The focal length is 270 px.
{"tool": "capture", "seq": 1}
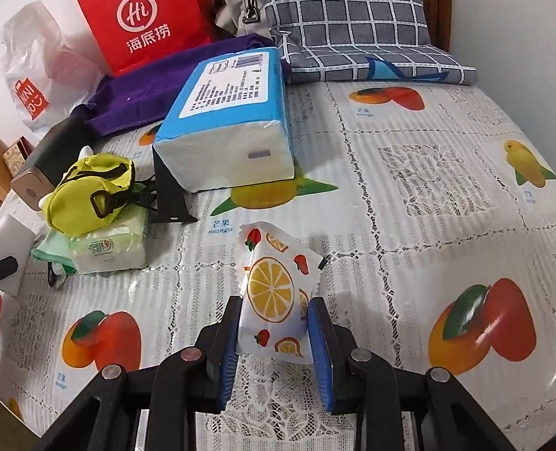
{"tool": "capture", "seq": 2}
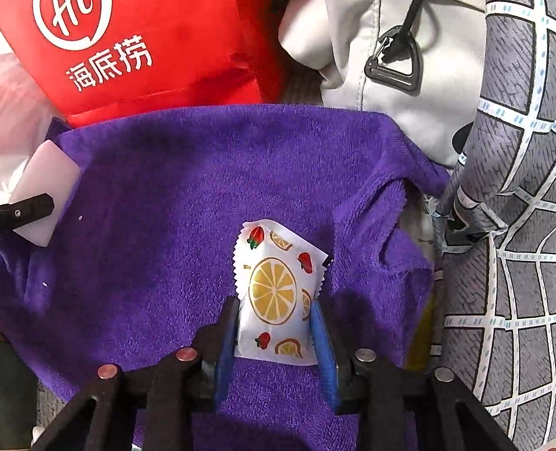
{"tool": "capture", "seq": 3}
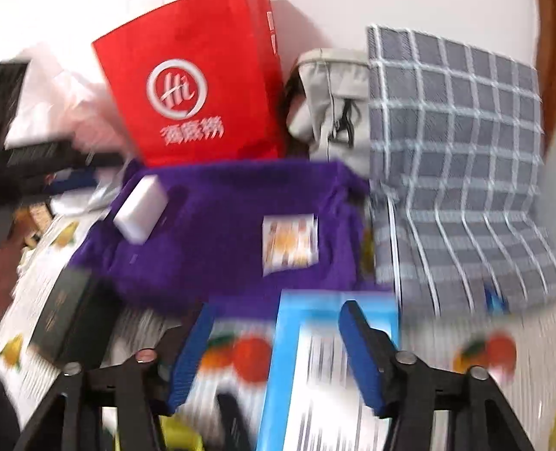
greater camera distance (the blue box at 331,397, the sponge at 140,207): The sponge
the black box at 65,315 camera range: 19 cm
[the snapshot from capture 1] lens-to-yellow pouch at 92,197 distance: 14 cm
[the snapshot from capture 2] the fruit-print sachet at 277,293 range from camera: 12 cm
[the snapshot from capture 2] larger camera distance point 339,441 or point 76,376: Point 76,376
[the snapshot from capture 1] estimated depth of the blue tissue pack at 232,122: 15 cm
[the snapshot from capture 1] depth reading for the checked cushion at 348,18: 31 cm
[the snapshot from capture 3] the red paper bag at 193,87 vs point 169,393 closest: Point 169,393
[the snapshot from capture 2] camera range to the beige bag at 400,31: 10 cm
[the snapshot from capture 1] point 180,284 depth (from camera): 16 cm
